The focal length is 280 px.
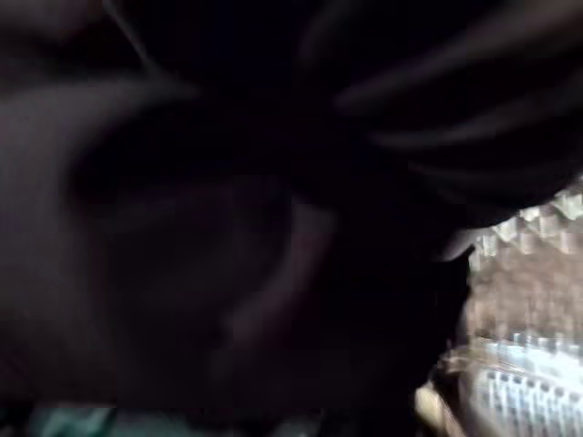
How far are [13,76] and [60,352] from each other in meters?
0.070

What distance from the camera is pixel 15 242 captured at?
0.070 meters

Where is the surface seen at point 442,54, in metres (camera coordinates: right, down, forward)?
(0.021, -0.026, 0.041)

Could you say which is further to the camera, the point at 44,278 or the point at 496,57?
the point at 44,278

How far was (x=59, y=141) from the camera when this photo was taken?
0.083 meters

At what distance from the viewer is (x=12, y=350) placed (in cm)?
6.9

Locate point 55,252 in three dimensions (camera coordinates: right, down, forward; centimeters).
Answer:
(-6.3, 0.5, 7.4)

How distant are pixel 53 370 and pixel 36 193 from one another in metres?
0.045

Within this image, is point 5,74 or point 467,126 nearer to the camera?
point 467,126

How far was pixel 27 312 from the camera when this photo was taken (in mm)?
70

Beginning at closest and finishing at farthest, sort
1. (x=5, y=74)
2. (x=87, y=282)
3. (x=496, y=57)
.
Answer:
(x=496, y=57), (x=5, y=74), (x=87, y=282)

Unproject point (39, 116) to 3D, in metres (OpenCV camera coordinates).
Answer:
(-0.069, -0.031, 0.076)

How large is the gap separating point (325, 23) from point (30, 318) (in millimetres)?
91

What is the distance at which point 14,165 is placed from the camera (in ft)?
0.232

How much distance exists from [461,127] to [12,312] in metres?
0.106

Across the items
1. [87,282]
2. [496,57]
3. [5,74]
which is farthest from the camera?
[87,282]

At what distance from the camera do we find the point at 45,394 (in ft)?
0.231

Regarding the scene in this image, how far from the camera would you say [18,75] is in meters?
0.069

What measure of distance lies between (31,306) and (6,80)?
56 millimetres

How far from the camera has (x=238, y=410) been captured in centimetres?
7.6

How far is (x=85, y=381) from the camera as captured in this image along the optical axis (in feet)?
0.232

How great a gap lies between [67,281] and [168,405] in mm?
41
